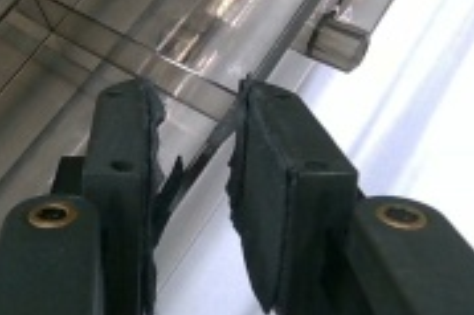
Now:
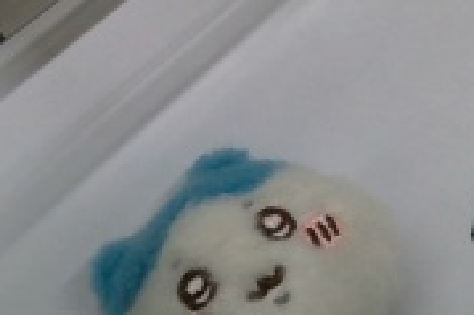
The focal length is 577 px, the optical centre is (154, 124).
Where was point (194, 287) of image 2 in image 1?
out of view
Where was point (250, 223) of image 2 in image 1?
out of view
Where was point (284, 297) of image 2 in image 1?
out of view
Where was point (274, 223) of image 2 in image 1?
out of view
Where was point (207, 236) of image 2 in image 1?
out of view
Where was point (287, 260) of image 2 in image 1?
out of view
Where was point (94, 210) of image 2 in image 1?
out of view
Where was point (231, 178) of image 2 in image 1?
out of view
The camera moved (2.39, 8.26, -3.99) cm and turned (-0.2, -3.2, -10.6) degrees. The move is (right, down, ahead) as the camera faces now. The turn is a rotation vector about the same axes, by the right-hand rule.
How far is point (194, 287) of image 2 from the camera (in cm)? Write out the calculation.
Same point in image 1: out of view, so can't triangulate
Estimated depth ≈ 11.4 cm
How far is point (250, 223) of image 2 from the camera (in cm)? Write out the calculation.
Same point in image 1: out of view, so can't triangulate
Estimated depth ≈ 11.9 cm
